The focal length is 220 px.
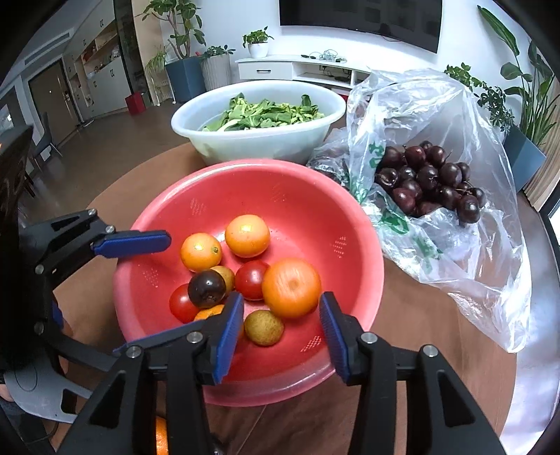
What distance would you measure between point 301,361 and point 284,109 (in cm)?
29.8

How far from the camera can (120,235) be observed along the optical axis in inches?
4.68

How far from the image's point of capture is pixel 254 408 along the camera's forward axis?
12.5cm

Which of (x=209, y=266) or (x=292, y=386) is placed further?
(x=209, y=266)

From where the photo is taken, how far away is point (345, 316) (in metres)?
0.092

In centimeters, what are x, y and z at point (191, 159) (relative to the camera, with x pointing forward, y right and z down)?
(30.5, -14.4, -13.6)

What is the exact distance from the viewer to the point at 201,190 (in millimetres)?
186

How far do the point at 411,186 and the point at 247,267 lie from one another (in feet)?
0.612

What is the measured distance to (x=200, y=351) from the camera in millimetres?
71

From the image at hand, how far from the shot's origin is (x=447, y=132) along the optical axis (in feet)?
0.597

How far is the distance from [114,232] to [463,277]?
266mm

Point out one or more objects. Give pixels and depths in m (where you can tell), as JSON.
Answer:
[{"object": "red colander bowl", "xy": [245, 168], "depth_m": 0.189}, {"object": "clear plastic bag", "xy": [455, 245]}, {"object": "large orange", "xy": [291, 288], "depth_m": 0.130}]

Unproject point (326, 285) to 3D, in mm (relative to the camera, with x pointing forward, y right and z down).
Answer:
(168, 37, 34)

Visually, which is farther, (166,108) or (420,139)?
(166,108)

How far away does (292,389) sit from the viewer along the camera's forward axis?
89 millimetres

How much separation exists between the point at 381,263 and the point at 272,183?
120 millimetres

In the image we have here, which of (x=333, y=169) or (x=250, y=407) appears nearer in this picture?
(x=250, y=407)

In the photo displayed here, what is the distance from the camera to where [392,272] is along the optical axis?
0.611ft
